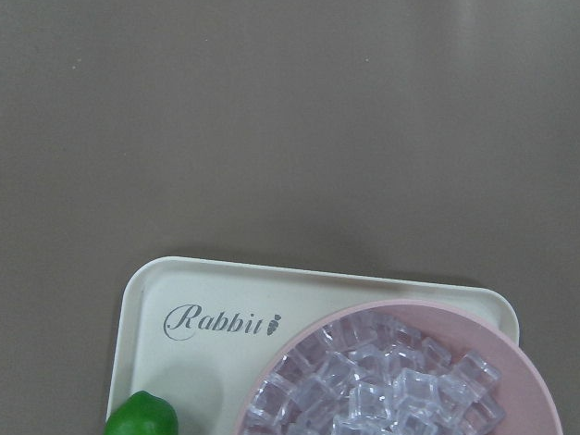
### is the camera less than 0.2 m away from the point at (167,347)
No

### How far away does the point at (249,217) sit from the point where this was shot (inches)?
13.1 in

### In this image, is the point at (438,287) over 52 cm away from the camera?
No

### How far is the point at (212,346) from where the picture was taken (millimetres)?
323 mm

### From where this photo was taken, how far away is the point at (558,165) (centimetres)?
36.7 cm

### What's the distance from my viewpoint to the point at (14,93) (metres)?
0.320 m

